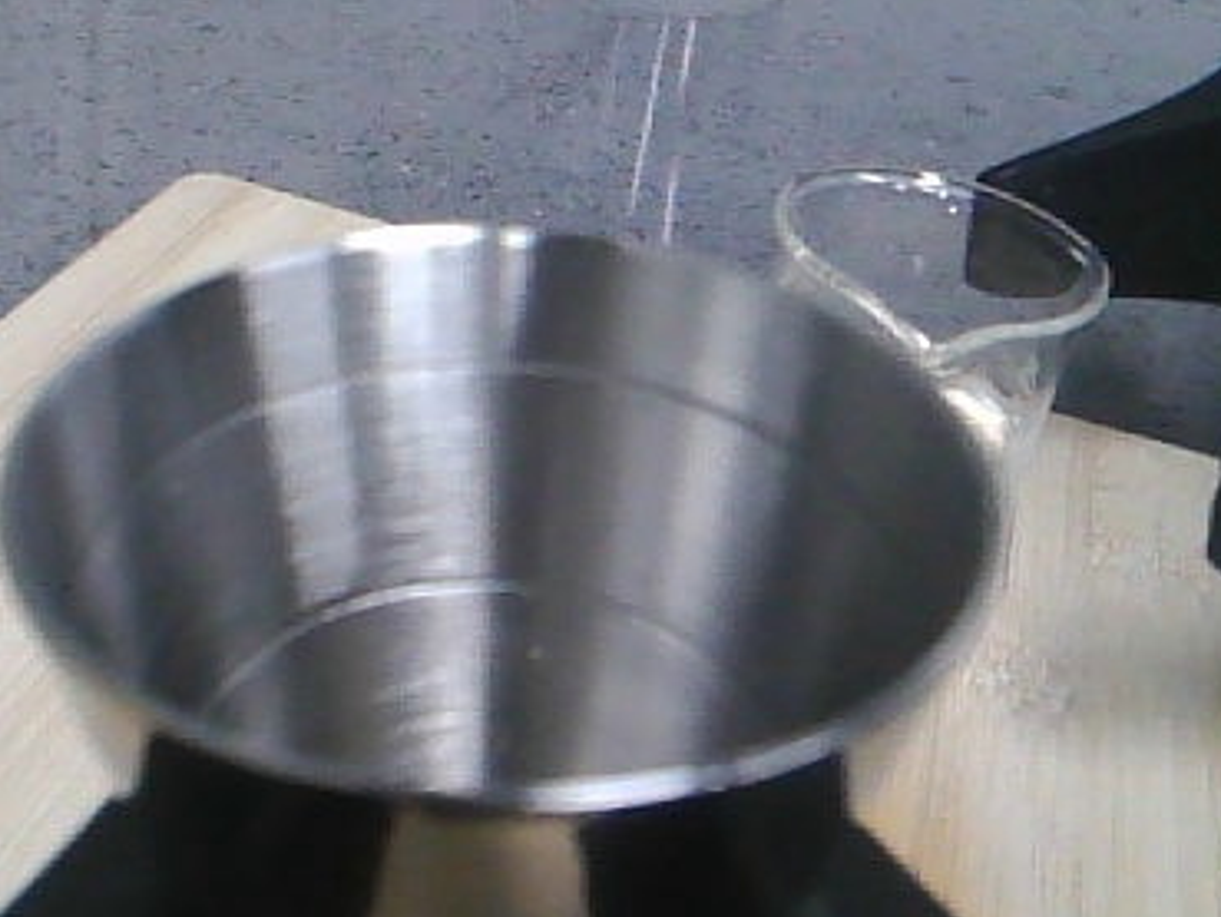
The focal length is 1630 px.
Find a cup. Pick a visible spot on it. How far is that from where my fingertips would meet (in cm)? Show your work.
Where the fingertips would meet: at (469, 791), depth ~ 11.6 cm
Cup: at (971, 276), depth ~ 25.7 cm
Ahead = object depth - fingertip depth = 25.7 - 11.6 = 14.1 cm
Right of the fingertips ~ 7.8 cm
Down from the fingertips ~ -4.1 cm
Distance = sqrt(ahead**2 + right**2 + down**2) = sqrt(14.1**2 + 7.8**2 + (-4.1)**2) = 16.6 cm
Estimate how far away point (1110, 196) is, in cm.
27.5
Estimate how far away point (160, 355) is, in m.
0.090
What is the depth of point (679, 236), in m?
0.406
